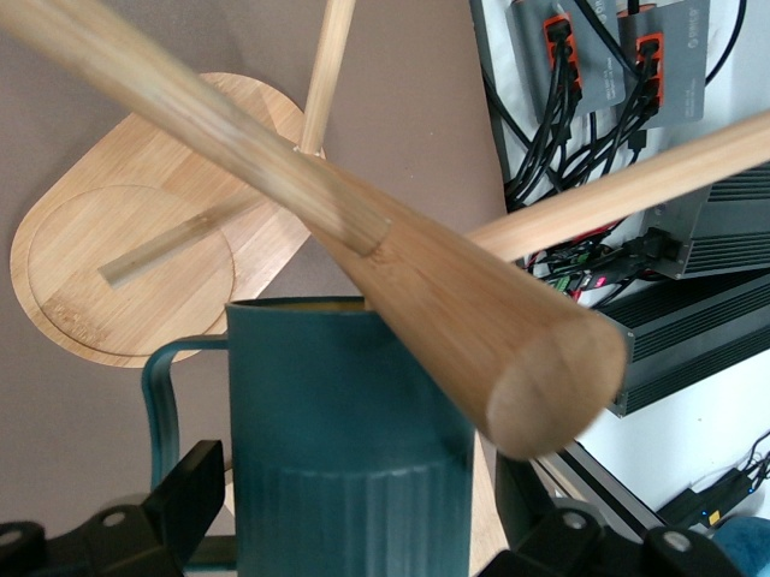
Q: Does reaching the wooden stand at x=119, y=277 mean moving the hand left or right?
A: left
Q: How far should the end effector advance along its axis to be level with the wooden stand at x=119, y=277?
A: 1.4 cm
Q: Vertically, in the tool's frame, how far is it from the tool tip's line to the cup at x=349, y=445?
A: 3.1 cm up
